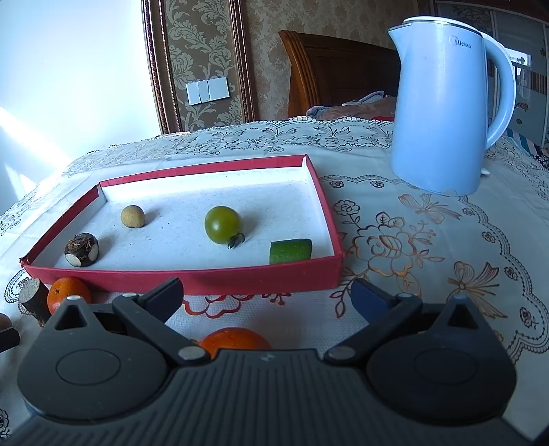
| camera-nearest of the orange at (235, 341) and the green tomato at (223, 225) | The orange |
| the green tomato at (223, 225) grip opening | 34 millimeters |
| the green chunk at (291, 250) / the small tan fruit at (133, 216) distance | 190 millimeters |
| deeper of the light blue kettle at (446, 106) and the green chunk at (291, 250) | The light blue kettle |
